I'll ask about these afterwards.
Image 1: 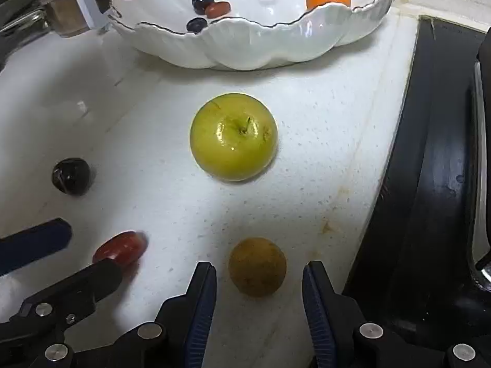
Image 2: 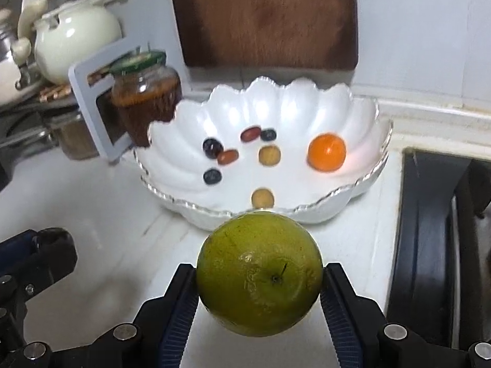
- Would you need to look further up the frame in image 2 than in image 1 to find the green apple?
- No
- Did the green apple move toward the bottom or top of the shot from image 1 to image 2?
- Bottom
